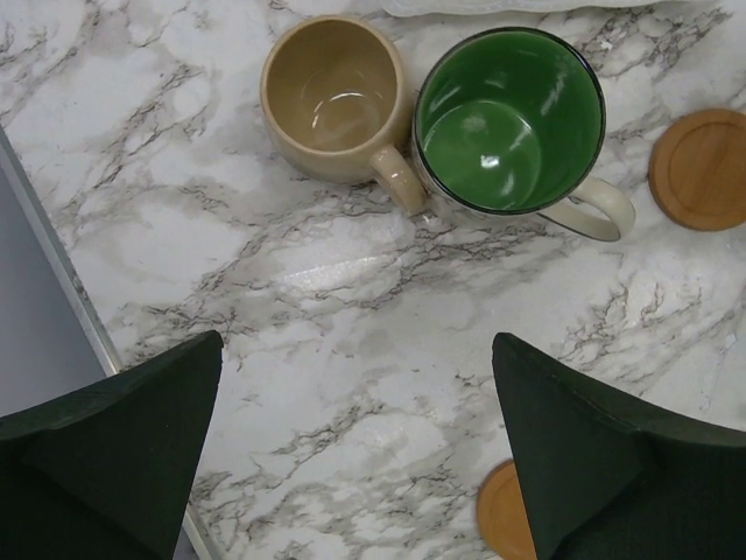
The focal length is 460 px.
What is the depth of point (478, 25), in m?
0.349
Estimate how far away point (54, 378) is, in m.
0.369
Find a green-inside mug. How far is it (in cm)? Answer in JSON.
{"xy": [508, 127], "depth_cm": 33.7}
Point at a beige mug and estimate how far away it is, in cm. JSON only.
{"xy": [335, 92], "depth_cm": 34.6}
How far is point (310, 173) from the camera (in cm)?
30.2
